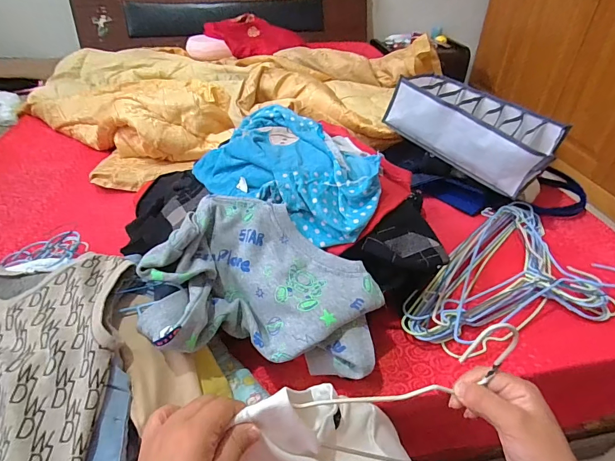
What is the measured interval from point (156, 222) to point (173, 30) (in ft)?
6.404

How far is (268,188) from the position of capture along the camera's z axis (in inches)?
21.24

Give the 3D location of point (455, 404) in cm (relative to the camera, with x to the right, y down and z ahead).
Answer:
(14.0, 16.5, 34.6)

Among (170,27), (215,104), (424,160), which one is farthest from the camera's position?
(170,27)

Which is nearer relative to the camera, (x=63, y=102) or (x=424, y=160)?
(x=424, y=160)

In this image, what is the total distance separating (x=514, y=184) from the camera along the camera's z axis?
74.9 centimetres

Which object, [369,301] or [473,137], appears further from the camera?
[473,137]

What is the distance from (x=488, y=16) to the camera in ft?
7.487

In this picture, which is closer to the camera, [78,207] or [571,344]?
[571,344]

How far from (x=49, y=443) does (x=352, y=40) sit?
2.314 meters

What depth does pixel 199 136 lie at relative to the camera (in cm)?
101.3

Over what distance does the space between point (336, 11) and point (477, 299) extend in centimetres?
200.3

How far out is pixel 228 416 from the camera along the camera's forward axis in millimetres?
304

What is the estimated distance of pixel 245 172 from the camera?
1.902 ft

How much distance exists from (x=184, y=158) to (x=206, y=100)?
0.201 m

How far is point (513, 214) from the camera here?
765 mm

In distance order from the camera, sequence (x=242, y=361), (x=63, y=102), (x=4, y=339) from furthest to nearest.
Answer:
(x=63, y=102)
(x=242, y=361)
(x=4, y=339)

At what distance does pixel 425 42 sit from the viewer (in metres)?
1.611

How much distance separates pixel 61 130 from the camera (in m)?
1.178

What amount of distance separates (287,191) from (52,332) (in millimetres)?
330

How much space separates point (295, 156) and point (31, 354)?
0.417 metres

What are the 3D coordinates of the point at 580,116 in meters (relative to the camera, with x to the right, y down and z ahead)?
(1.295, -0.544, 1.736)

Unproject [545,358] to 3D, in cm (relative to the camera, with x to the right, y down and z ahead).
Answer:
(35.1, 19.0, 54.0)
